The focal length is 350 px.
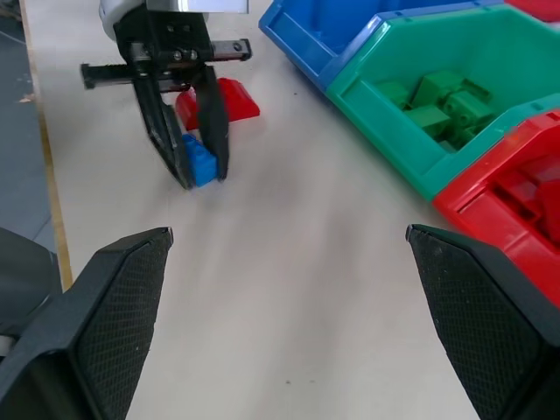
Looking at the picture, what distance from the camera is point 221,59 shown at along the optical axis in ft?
0.761

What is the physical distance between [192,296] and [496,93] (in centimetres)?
30.6

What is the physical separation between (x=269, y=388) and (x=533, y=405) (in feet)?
0.393

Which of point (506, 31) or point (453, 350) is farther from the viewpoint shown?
point (506, 31)

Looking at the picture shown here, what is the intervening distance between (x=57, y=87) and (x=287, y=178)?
205mm

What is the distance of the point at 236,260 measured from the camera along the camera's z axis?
0.199m

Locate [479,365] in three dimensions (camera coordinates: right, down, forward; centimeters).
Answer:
(4.1, 3.2, 7.0)

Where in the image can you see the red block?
(227, 98)

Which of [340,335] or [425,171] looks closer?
[340,335]

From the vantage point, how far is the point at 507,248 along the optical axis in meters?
0.187

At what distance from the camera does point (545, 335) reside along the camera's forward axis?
2.20 inches

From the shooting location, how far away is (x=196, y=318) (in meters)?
0.175

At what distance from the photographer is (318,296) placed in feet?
0.621

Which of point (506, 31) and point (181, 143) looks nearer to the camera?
point (181, 143)

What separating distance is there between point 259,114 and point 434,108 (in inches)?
5.26

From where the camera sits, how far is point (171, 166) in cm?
21.4

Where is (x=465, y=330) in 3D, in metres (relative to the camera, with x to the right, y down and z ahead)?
(0.041, 0.026, 0.075)

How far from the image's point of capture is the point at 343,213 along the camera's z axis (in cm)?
22.7
